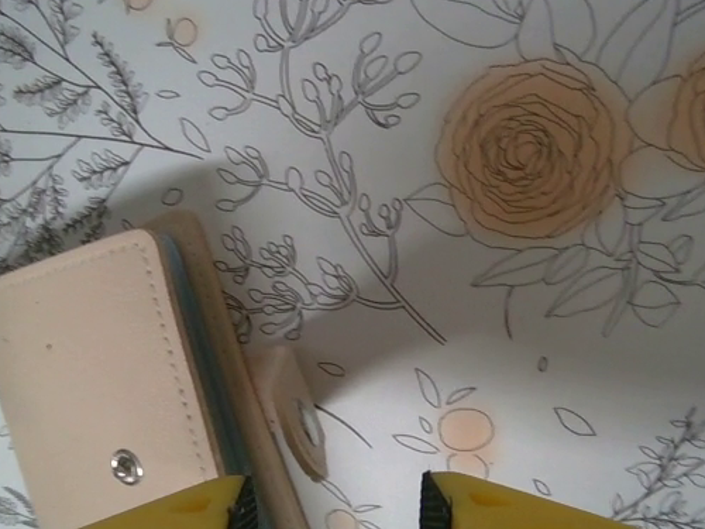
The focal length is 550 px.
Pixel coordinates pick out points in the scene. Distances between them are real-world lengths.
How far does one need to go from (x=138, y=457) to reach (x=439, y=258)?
8.3cm

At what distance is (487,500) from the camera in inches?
3.08

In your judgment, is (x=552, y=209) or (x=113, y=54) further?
(x=113, y=54)

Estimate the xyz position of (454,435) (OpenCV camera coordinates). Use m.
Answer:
(0.025, 0.041, 0.132)

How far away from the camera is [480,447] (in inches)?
5.14

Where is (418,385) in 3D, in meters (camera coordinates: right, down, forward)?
(0.016, 0.029, 0.133)

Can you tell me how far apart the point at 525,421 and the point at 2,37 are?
0.574 ft

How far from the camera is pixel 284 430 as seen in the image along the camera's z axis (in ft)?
0.455

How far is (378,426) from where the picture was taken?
0.137 metres

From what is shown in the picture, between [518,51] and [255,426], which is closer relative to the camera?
[518,51]

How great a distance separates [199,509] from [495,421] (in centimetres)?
7.7

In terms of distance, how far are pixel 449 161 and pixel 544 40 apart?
31 millimetres

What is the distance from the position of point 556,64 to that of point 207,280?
0.316 feet

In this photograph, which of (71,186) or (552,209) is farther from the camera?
(71,186)

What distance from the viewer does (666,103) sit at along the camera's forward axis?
0.115 m

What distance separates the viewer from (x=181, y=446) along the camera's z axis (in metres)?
0.119

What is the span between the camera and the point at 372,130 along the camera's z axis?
0.130 metres

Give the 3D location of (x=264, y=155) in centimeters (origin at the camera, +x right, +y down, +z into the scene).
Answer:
(-2.2, -2.7, 13.8)

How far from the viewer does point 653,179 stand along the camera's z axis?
0.116 meters

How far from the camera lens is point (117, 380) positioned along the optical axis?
122 millimetres

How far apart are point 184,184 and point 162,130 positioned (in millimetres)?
15
